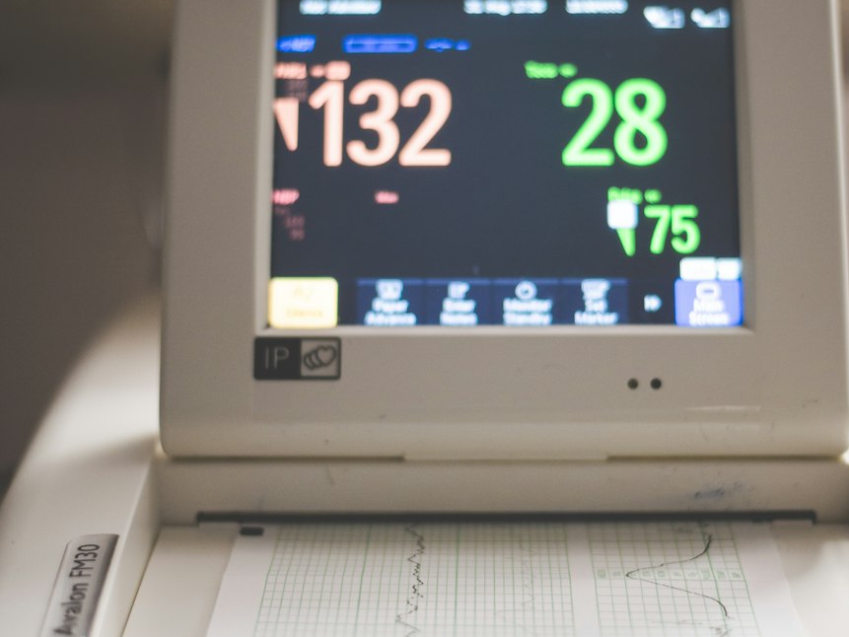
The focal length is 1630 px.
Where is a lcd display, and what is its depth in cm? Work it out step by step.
Position in the image: (504, 163)
Opposite edges: (277, 163), (735, 159)
Apparent size = sqrt((735 - 277)^2 + (163 - 159)^2) = 458 px
Actual size: about 13.2 cm
Depth = focal length * actual size / apparent size = 1630 * 13.2 / 458 = 47.0 cm
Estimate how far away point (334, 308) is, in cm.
46.5
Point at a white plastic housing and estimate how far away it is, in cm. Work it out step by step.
Position in the image: (517, 364)
Opposite edges: (168, 322), (837, 133)
Apparent size = sqrt((837 - 168)^2 + (322 - 133)^2) = 695 px
Actual size: about 19.6 cm
Depth = focal length * actual size / apparent size = 1630 * 19.6 / 695 = 46.0 cm
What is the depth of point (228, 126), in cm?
46.3
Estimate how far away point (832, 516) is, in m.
0.464
